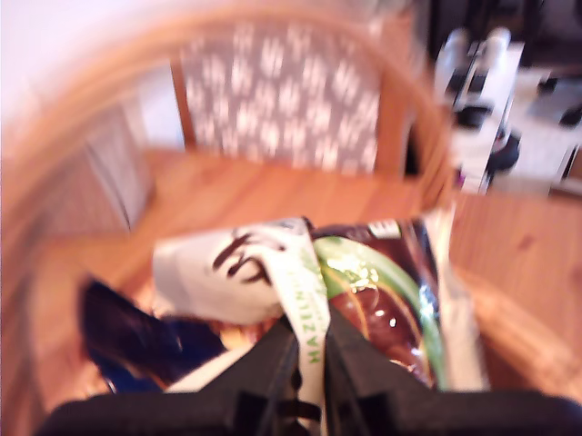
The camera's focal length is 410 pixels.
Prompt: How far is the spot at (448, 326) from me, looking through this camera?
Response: 0.136 m

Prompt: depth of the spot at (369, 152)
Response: 0.472 m

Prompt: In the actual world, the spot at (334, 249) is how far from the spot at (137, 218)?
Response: 0.380 m

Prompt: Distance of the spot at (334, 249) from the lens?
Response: 0.144 m

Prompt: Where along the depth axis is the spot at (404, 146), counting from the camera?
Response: 0.460 m

